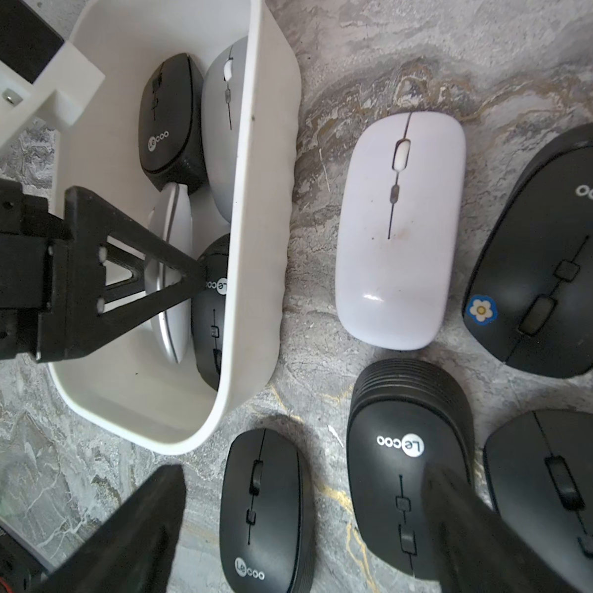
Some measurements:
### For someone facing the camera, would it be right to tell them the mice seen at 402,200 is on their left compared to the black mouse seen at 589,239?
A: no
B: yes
A

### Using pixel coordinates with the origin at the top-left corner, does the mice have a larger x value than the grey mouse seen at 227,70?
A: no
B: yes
B

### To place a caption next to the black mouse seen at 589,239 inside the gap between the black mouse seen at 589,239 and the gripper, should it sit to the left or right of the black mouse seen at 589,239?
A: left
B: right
A

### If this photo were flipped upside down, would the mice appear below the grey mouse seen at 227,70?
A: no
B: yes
A

